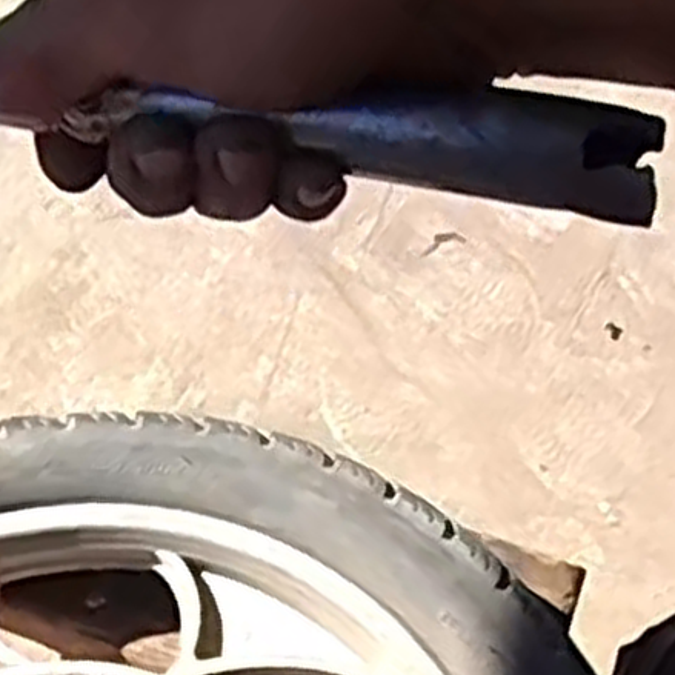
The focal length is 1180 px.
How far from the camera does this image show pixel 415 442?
904mm

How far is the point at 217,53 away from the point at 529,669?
28.3cm

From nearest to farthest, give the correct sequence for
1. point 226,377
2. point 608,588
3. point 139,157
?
point 139,157
point 608,588
point 226,377

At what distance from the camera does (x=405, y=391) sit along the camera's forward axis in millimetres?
932

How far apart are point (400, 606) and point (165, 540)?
109 millimetres

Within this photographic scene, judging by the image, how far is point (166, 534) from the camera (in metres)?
0.515

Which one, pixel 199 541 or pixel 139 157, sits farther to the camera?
pixel 199 541

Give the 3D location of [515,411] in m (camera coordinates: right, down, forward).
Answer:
(0.138, 0.057, 0.909)

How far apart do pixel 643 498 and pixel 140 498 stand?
1.504 feet

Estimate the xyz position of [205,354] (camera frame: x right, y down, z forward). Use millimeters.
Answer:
(-107, 14, 965)

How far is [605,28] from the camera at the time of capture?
28.0cm

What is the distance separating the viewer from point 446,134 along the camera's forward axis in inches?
10.84

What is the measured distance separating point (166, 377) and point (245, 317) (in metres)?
0.082

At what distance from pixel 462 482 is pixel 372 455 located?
2.81 inches

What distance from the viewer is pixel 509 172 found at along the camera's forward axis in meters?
0.275

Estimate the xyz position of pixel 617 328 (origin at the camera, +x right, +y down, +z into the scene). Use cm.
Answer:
(22.5, -0.7, 94.6)

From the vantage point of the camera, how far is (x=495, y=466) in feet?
2.898

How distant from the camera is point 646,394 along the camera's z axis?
0.905 m

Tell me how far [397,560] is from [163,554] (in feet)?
0.343

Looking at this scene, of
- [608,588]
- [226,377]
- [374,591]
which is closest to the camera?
[374,591]

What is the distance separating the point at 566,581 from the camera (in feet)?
1.769
